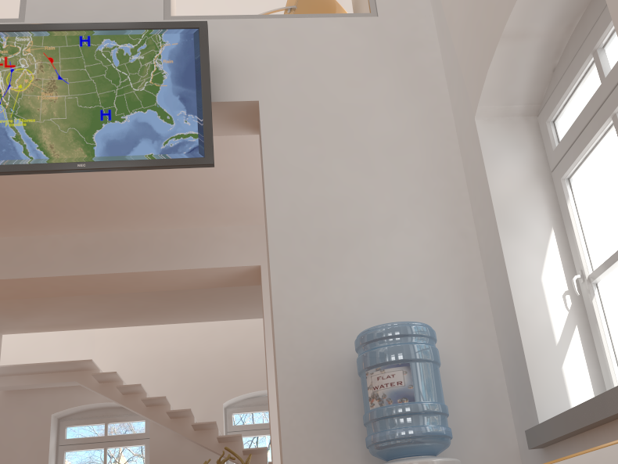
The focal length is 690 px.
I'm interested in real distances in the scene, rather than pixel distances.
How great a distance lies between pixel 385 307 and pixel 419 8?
200cm

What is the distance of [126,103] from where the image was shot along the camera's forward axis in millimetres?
3762

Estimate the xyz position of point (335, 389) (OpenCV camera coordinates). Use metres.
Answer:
(0.13, 0.76, 3.32)

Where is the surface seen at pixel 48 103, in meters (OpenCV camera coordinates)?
(-1.38, -0.68, 3.73)

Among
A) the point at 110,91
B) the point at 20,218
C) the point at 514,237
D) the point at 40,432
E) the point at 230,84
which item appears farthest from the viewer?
the point at 40,432

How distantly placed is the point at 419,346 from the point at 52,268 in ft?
13.5

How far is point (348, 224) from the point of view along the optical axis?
3.70 m

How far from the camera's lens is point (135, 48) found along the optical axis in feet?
12.5

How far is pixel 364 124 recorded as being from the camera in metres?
3.98

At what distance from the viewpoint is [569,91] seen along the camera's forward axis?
3.31 metres

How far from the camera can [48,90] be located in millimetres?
3743

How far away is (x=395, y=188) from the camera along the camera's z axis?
150 inches

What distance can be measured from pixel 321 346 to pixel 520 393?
967mm

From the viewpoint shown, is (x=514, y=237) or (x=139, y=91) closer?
(x=514, y=237)

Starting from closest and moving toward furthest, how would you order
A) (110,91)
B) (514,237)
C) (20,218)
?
(514,237) < (110,91) < (20,218)

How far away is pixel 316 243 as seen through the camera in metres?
3.64

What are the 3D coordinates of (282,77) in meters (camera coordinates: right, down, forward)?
(-0.15, -0.90, 4.09)

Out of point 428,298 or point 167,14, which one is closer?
point 428,298

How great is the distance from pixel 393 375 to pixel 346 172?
1.31 m

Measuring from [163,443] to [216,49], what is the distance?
6.62 metres

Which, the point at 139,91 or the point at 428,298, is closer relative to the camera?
the point at 428,298

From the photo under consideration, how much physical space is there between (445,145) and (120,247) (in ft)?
11.1

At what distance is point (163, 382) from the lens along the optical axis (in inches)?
380
